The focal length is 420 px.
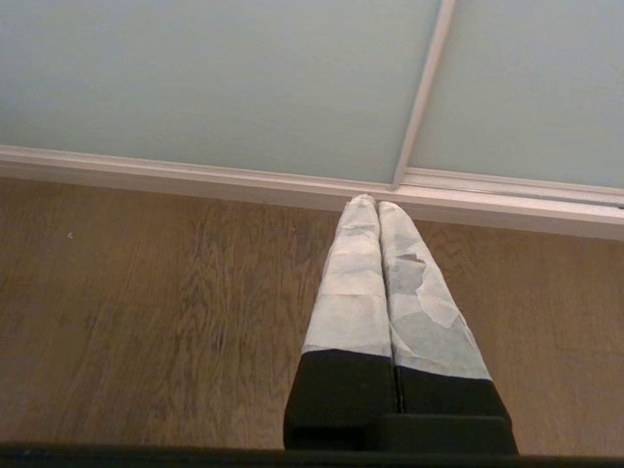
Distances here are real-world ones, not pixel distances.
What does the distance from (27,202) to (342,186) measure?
1.920ft

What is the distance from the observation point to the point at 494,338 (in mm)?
684

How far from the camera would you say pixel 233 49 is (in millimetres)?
513

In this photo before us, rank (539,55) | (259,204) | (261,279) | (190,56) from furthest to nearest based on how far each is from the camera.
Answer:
(259,204) > (261,279) > (190,56) > (539,55)

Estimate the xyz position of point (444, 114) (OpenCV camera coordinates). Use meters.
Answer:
(0.176, -0.160, 0.548)

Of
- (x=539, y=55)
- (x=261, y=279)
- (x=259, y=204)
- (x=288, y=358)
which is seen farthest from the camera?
(x=259, y=204)

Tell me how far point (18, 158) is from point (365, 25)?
67.3 centimetres

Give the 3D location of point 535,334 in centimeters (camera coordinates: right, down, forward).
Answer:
(38.0, 17.1, 68.8)

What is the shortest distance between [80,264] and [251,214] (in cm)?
30.6

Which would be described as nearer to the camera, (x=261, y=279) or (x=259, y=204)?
(x=261, y=279)

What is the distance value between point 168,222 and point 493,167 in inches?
22.36

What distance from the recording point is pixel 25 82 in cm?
61.5

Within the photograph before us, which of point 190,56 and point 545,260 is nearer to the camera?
point 190,56

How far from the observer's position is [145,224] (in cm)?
77.7

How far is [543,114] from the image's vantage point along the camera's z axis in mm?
527

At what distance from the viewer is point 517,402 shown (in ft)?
2.104

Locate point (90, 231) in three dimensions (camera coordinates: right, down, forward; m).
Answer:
(-0.398, -0.004, 0.772)

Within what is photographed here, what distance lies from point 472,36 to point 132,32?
39.6 centimetres

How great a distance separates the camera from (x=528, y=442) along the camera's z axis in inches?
24.19

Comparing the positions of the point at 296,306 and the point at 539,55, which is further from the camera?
the point at 296,306

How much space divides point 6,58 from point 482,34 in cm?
61.0

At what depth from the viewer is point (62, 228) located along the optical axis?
0.776 metres

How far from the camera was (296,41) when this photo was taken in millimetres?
492
